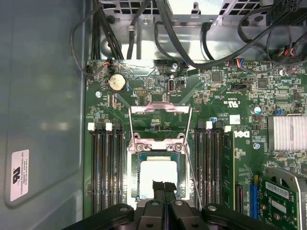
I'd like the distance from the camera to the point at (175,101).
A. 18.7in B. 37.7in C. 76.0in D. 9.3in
D. 9.3in
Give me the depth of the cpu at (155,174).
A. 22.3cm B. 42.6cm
A. 22.3cm
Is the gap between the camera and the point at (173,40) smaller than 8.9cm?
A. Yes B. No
B. No
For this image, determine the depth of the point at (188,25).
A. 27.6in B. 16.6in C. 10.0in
C. 10.0in
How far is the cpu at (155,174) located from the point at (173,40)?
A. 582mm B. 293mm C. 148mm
C. 148mm
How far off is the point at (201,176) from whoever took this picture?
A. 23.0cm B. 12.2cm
A. 23.0cm
